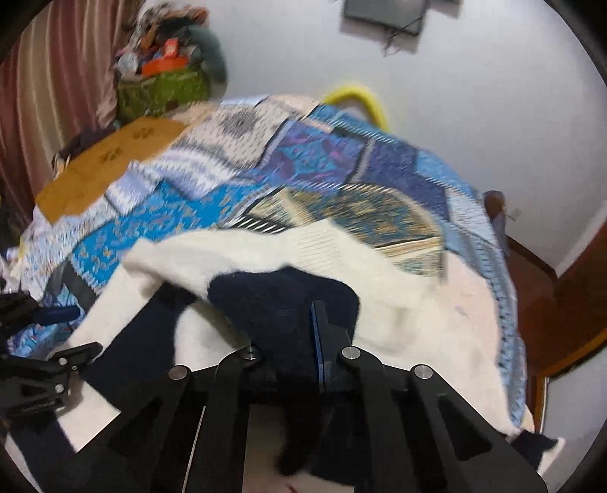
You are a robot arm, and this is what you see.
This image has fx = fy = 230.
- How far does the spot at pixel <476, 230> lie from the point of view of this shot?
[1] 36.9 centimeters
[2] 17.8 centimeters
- 1
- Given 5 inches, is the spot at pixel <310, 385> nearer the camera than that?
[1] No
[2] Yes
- 2
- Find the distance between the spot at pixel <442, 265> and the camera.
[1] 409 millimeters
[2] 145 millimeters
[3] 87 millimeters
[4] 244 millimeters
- 4
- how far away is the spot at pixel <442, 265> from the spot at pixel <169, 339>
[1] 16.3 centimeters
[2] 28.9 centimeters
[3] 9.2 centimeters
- 2
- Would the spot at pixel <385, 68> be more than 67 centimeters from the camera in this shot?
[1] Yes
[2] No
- 1
